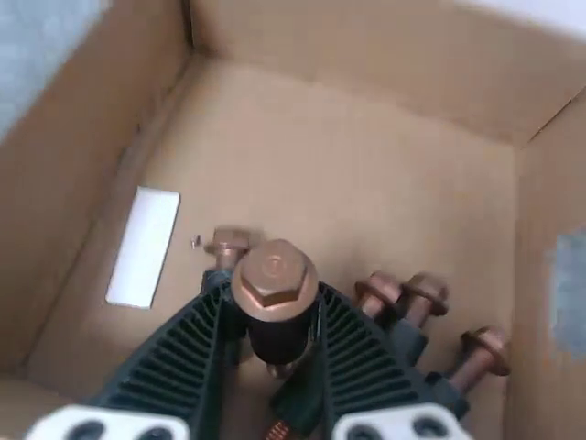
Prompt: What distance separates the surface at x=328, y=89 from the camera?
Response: 22.5 cm.

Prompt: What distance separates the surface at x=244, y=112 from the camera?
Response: 21.4 cm.

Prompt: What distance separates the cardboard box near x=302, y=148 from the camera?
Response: 21.0 cm.

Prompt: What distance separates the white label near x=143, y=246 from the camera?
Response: 17.7 cm.

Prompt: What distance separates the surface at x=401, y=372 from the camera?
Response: 9.0 cm.

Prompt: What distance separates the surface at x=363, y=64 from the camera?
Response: 20.6 cm.

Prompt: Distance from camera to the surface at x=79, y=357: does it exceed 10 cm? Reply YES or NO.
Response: YES.

